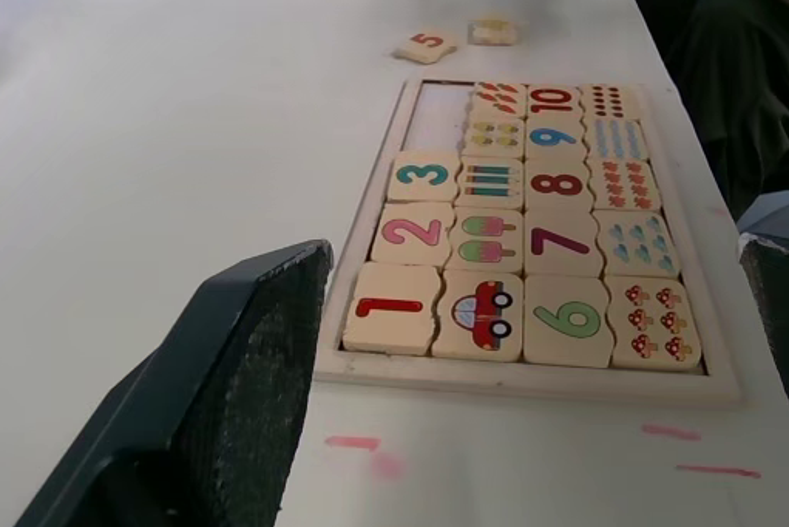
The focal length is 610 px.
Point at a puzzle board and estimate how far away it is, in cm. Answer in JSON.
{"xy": [519, 260], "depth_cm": 21.9}
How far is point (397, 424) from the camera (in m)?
0.17
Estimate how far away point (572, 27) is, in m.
0.41
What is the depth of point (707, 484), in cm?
15.9
